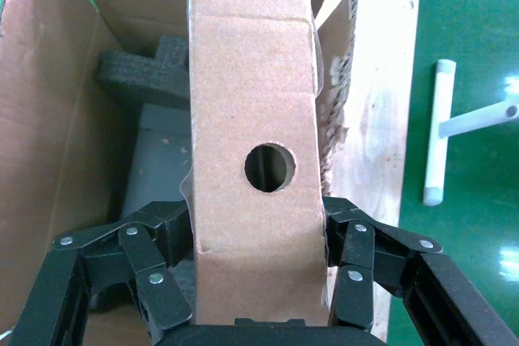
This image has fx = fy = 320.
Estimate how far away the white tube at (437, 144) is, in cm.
111.9
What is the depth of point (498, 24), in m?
1.101
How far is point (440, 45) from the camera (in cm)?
109.3
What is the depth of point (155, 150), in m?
0.507
